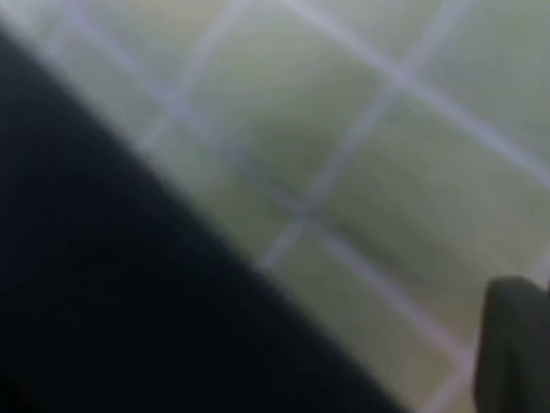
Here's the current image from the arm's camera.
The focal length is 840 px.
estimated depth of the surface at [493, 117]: 182 millimeters
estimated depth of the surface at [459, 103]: 186 millimeters
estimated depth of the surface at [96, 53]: 235 millimeters
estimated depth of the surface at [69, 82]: 238 millimeters
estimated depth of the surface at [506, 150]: 180 millimeters
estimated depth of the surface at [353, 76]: 198 millimeters
